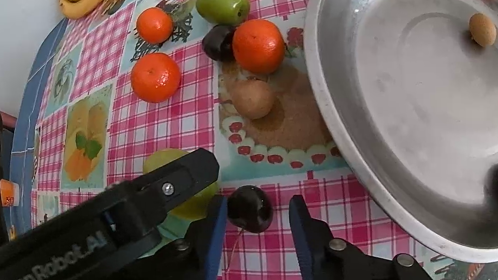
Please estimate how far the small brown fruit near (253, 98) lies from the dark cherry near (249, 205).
6.0 centimetres
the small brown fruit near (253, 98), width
2.7 centimetres
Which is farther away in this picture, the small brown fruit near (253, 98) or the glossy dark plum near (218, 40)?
The glossy dark plum
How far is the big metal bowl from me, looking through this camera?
11.7 centimetres
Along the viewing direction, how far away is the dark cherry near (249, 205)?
12.1 centimetres
